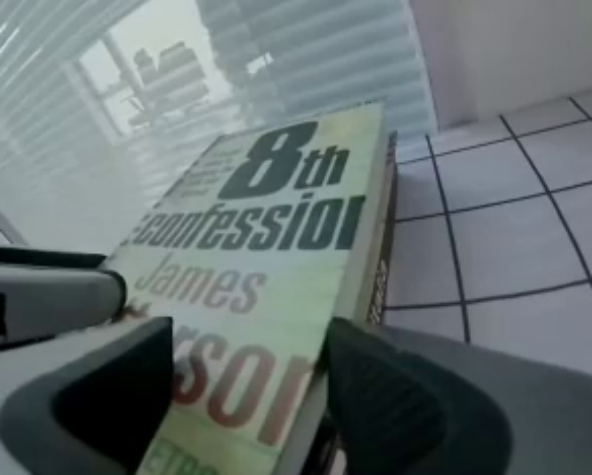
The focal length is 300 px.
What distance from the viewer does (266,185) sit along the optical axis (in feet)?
0.466

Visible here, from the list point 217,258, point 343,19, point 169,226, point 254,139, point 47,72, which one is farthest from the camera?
point 47,72

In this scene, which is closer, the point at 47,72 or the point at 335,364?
the point at 335,364

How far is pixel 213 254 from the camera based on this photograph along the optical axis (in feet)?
0.419

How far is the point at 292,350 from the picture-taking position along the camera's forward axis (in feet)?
0.314

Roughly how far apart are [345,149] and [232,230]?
0.065 meters

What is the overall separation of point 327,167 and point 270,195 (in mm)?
29

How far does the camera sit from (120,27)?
0.255 meters

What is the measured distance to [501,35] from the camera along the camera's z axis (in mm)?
192

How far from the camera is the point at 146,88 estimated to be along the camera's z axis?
30.8cm

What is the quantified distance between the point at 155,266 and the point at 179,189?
2.29 inches

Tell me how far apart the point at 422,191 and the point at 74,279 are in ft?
0.728

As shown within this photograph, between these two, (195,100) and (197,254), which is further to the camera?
(195,100)

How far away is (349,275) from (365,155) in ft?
0.187

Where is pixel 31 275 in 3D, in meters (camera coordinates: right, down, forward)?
(-0.106, 0.020, 0.100)

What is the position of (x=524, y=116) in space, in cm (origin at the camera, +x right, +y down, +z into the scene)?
(19.6, -9.2, 22.0)

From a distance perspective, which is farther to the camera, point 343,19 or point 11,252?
point 343,19

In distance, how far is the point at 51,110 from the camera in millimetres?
350

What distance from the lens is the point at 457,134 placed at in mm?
243

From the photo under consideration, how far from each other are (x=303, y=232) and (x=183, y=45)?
27.4 centimetres

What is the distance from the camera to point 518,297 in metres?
0.143

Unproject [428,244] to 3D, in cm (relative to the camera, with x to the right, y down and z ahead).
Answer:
(8.2, 0.6, 18.8)

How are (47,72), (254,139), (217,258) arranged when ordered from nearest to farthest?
1. (217,258)
2. (254,139)
3. (47,72)
